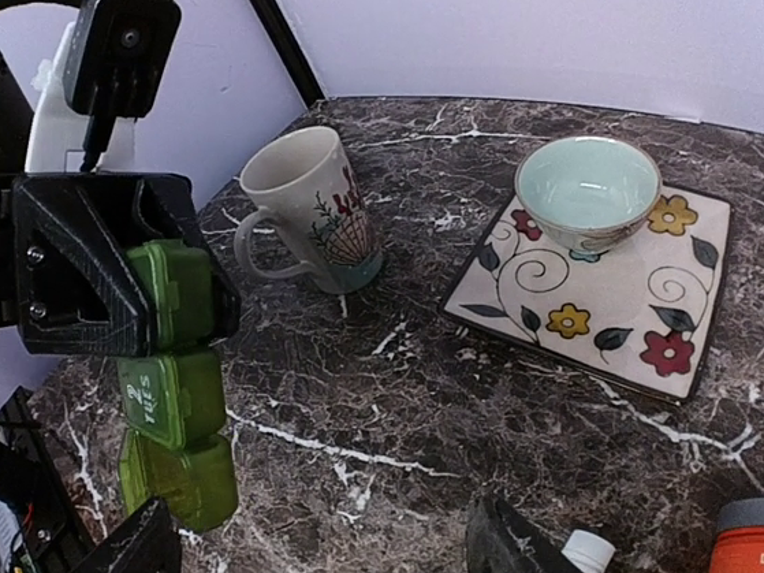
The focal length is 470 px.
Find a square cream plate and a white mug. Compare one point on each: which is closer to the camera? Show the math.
Square cream plate: at (628, 312), depth ≈ 29.6 cm
White mug: at (317, 209), depth ≈ 37.0 cm
Comparison: 29.6 < 37.0
Answer: square cream plate
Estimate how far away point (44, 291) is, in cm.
14.7
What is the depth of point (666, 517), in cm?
20.4
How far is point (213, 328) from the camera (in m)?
0.136
